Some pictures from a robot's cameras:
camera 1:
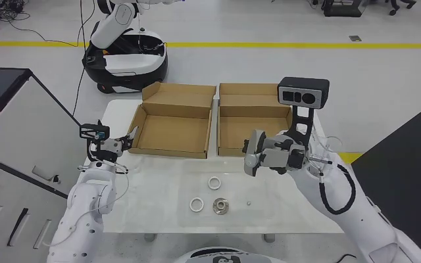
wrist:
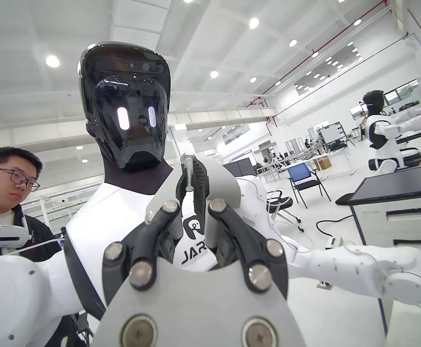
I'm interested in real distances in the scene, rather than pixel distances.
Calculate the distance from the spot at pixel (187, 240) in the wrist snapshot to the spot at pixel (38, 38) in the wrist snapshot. Just about 4.58 m.
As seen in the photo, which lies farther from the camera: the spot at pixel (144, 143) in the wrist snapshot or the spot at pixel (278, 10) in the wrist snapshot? Farther: the spot at pixel (278, 10) in the wrist snapshot
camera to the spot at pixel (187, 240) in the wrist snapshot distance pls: The camera is 0.21 m from the spot at pixel (187, 240) in the wrist snapshot.
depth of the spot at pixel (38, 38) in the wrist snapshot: It's 2.61 m away.
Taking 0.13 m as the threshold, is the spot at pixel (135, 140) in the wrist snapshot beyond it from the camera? Yes
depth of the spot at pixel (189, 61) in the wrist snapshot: 4.33 m from the camera.
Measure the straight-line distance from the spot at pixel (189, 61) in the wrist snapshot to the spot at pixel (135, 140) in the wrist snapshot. That's roughly 4.96 m.
